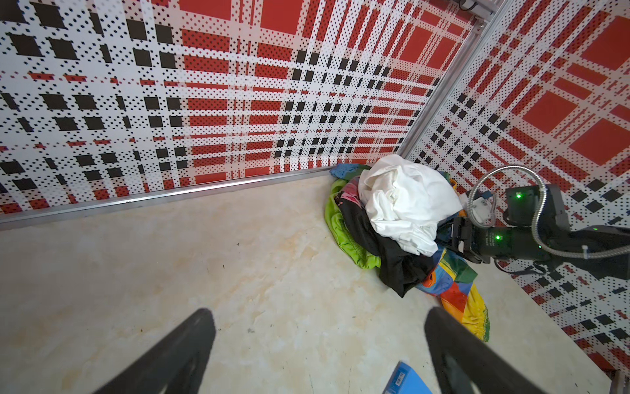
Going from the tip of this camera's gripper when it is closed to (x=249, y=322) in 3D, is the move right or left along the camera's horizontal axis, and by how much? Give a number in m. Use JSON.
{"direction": "left", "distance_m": 0.108}

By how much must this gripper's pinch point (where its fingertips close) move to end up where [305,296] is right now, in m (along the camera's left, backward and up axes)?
(0.024, -0.306, -0.122)

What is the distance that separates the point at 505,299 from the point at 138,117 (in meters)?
0.875

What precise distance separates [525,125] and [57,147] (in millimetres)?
973

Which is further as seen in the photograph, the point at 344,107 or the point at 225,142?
the point at 344,107

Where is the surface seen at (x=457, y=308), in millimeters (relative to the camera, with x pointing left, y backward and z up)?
(-290, -459, -222)

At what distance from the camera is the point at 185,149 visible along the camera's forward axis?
0.454 m

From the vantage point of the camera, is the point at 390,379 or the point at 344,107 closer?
the point at 390,379

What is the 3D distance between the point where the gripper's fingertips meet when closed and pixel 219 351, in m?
0.305

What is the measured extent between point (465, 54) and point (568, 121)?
297 millimetres

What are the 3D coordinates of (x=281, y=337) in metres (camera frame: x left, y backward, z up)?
(0.059, -0.348, -0.210)

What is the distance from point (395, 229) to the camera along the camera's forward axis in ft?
1.421

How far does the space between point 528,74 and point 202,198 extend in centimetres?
82.6

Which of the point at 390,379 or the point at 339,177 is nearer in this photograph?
the point at 390,379

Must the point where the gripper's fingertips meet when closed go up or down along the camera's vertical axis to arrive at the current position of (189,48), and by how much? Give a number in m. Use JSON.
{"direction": "up", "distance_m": 0.261}

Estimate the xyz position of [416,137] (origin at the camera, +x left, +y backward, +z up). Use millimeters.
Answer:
(-356, -803, 197)

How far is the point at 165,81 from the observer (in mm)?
351

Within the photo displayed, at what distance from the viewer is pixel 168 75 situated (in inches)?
13.68

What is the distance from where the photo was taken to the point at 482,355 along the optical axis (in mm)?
64

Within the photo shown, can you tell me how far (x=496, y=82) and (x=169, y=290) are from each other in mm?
876

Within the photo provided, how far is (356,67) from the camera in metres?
0.513

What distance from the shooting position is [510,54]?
0.569 metres

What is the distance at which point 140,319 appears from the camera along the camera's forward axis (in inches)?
12.22

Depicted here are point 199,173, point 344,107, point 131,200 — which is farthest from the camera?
point 344,107

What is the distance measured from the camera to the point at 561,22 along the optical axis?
1.610 ft

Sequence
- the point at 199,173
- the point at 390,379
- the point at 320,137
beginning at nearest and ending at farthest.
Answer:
the point at 390,379
the point at 199,173
the point at 320,137

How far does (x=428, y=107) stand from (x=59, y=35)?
0.836 meters
